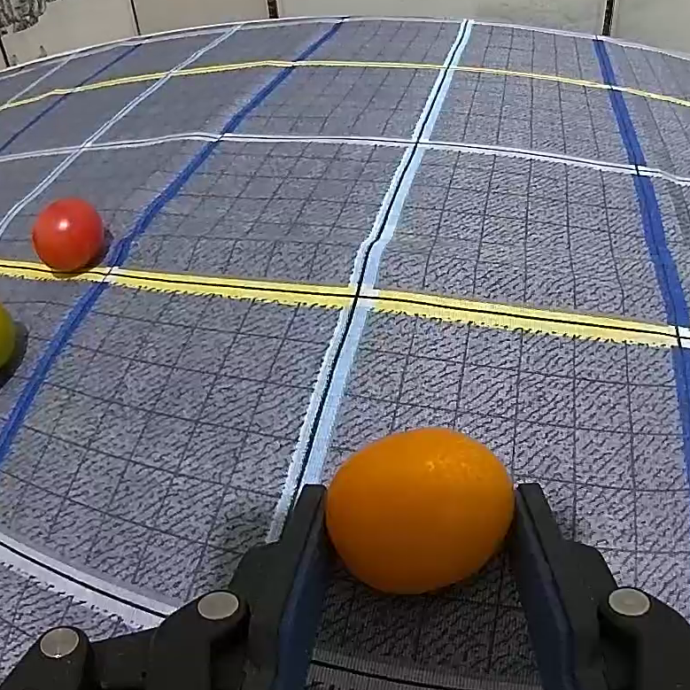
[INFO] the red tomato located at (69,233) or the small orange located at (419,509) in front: The small orange.
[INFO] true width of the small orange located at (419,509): 1.5 inches.
